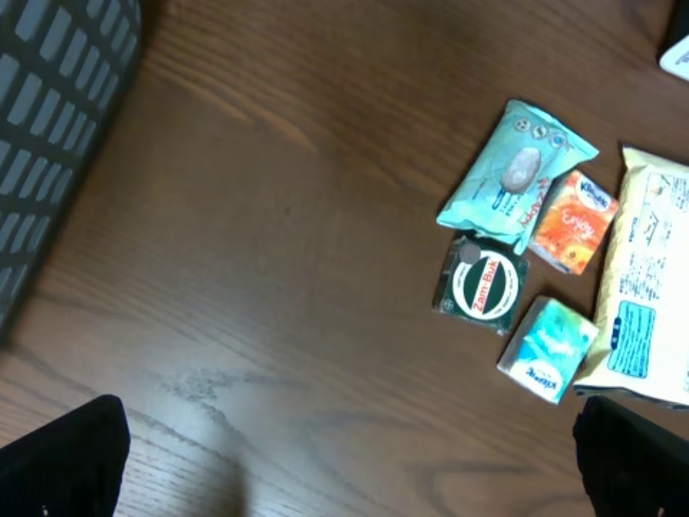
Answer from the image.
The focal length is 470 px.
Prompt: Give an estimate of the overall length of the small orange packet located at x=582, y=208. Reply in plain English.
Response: Physically, the small orange packet located at x=582, y=208 is about 75 mm in length.

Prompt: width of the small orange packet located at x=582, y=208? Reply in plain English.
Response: Side to side, the width of the small orange packet located at x=582, y=208 is about 53 mm.

